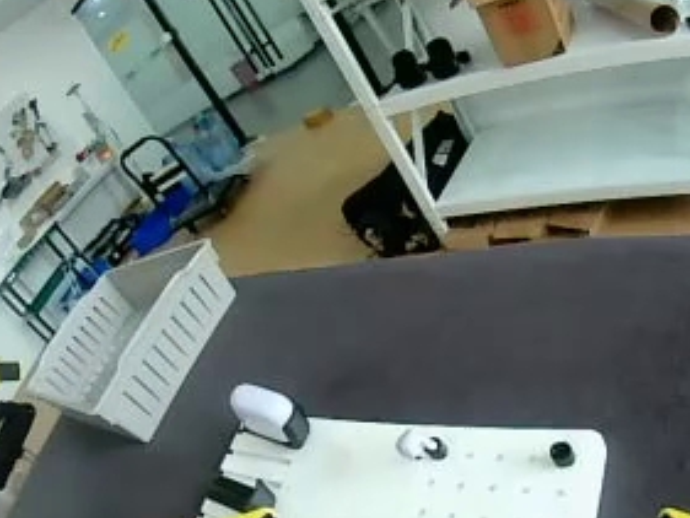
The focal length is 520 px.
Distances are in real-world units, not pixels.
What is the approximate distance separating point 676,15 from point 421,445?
1.18 metres

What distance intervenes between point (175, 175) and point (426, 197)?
8.016 ft

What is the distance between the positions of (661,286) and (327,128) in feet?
11.66

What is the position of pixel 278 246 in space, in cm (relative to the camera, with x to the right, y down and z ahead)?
(-33.4, -6.6, 260.5)

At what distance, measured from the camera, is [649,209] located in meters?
1.40

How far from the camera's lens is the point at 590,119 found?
1683 millimetres

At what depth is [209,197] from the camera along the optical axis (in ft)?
11.28

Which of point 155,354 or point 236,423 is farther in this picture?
point 155,354

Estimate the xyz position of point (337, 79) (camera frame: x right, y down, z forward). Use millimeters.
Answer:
(-112, -1364, 3824)

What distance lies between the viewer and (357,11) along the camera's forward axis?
3.23 metres

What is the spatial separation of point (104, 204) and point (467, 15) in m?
3.66

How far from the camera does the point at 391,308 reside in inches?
17.52

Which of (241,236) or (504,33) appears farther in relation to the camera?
(241,236)

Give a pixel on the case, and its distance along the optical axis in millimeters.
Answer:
(271, 416), 349 millimeters

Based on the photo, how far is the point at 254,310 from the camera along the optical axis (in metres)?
0.58

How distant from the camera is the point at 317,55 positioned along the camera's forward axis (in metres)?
3.75

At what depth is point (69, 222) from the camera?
396.4 centimetres

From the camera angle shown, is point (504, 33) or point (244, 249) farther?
point (244, 249)
